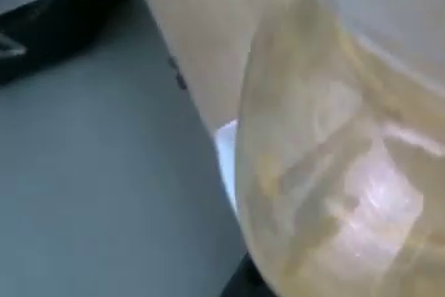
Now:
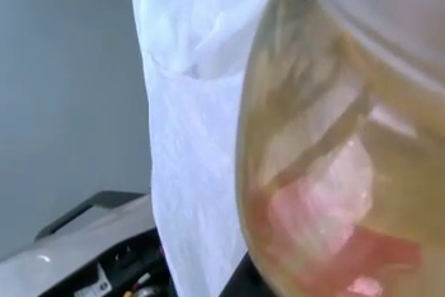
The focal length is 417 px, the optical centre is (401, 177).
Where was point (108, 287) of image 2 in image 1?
out of view
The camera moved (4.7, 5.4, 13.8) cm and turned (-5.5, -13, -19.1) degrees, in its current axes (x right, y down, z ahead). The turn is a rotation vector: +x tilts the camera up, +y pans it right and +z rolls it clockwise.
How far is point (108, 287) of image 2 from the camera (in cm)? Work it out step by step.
In image 1: out of view, so can't triangulate
Depth by eye ≈ 69.6 cm
